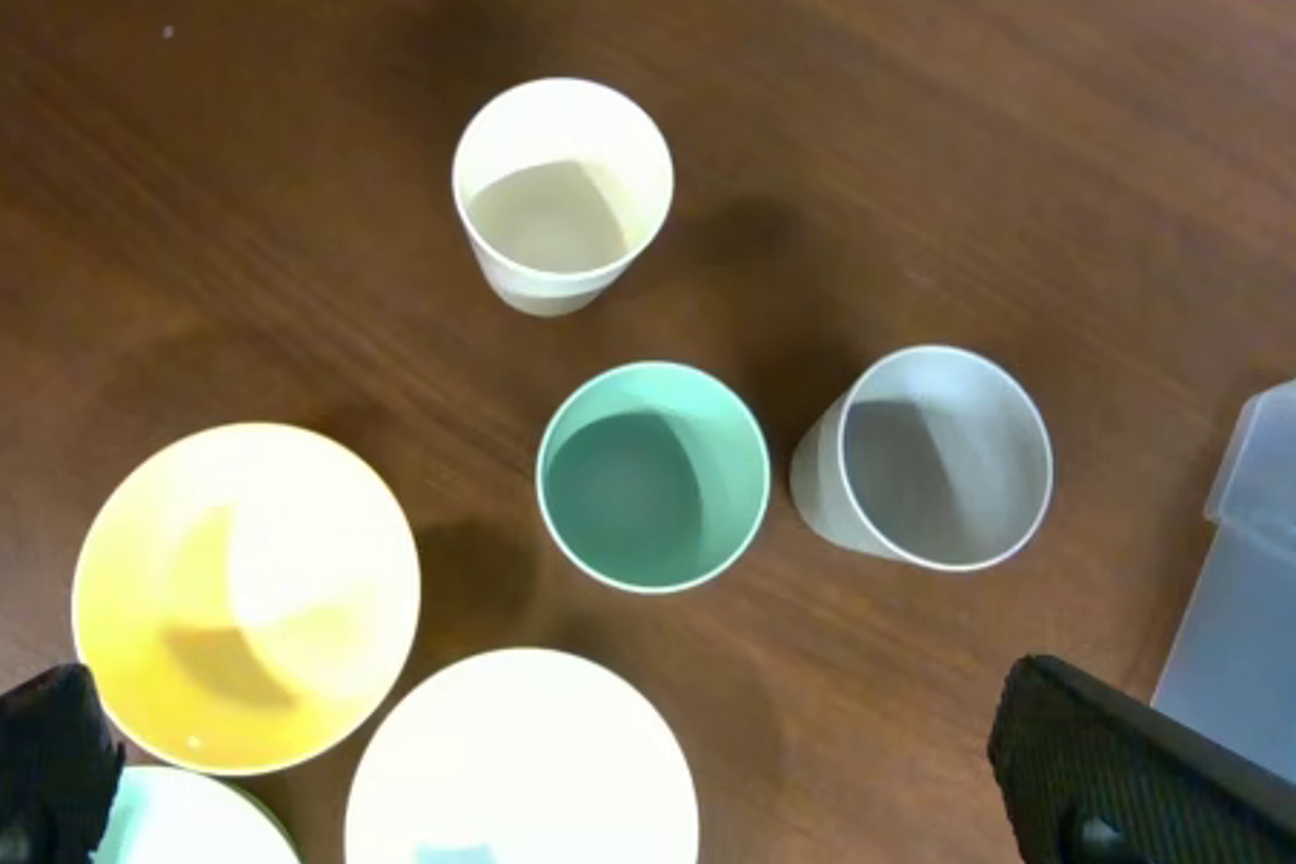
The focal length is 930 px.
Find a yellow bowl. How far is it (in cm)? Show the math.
Position in the image: (247, 590)
Edges: (171, 445), (322, 747)
Apparent size = √((322 - 171)² + (747 - 445)²) = 338 px
True size ≈ 12.1 cm
Distance from the camera = focal length · true size / apparent size = 930 · 12.1 / 338 = 33.3 cm
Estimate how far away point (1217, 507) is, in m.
0.40
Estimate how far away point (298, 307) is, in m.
0.40
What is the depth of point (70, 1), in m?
0.42
